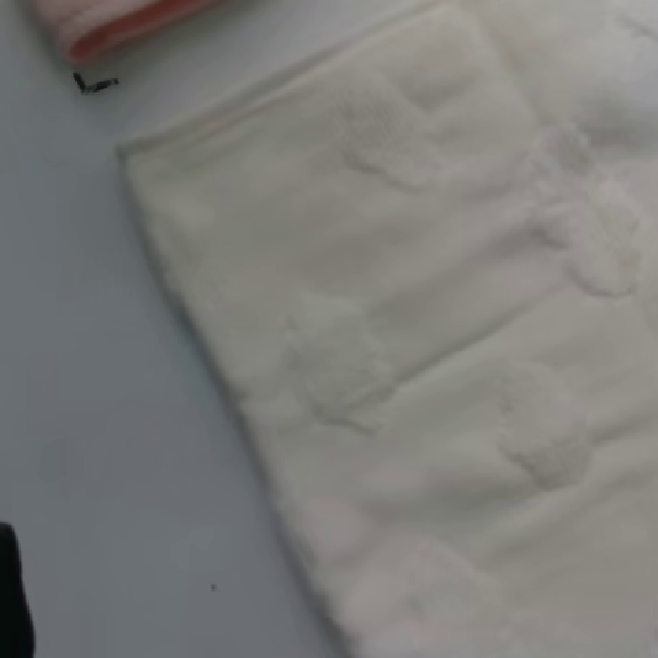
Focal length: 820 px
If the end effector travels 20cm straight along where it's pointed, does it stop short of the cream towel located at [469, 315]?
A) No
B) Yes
A) No
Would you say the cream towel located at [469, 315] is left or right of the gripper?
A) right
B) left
A) right
